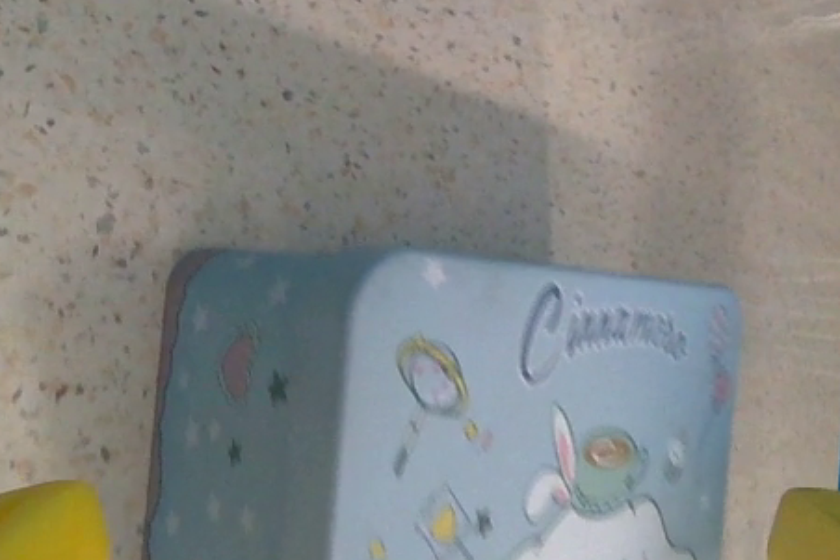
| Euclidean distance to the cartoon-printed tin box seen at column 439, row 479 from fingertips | 5.1 cm |
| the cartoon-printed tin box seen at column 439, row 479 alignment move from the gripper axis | 0.1 cm right, 3.2 cm down |
